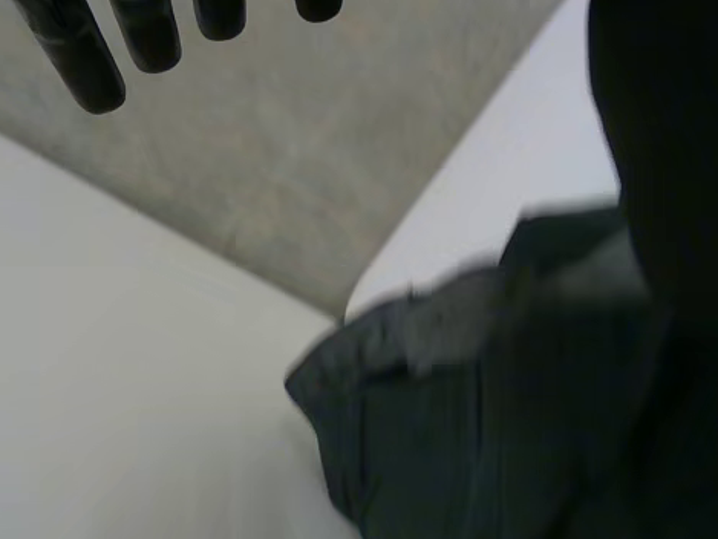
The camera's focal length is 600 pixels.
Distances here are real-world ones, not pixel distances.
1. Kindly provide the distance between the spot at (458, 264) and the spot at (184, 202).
10.7in
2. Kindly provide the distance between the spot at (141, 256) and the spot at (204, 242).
3.2in
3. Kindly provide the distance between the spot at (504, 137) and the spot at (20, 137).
16.9in
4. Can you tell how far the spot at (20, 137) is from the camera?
20.5in
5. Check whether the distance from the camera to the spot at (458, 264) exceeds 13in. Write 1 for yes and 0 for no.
1
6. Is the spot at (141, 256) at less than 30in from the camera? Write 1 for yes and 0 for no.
1
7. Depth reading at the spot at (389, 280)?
22.5in
